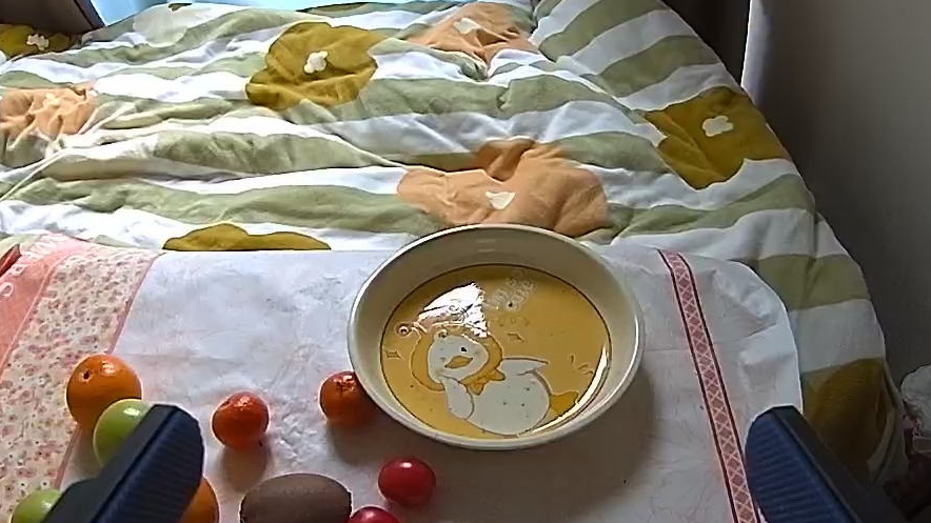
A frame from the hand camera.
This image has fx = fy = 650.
- Toward the orange at (98, 382), does the bowl at (531, 248) need to move up or down in the image?
- Down
- In the frame, is the orange at (98, 382) to the right or to the left of the bowl at (531, 248)?
- Left
- Check this for me: is the bowl at (531, 248) wider than 35 centimeters? Write 1 for yes and 0 for no.
- 0
